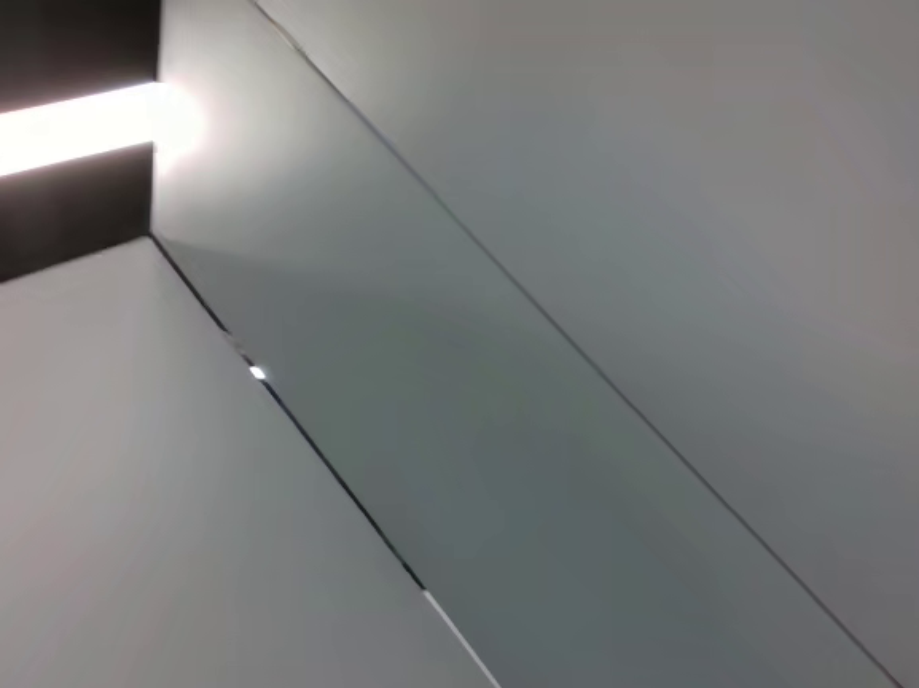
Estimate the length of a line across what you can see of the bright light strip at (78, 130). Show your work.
True span ≈ 10.9 cm
Edge pixels: (71, 98), (84, 156)
Span in pixels = √((84 - 71)² + (156 - 98)²) = 59 px
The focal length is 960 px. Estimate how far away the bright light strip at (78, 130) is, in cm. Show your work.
Distance = focal length · true span / span in pixels = 960 · 10.9 / 59 = 177.4 cm
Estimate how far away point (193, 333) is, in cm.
112.2
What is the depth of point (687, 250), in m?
0.585
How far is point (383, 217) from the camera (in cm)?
80.4
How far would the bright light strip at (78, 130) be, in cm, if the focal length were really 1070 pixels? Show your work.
Distance = focal length · true span / span in pixels = 1070 · 10.9 / 59 = 197.7 cm
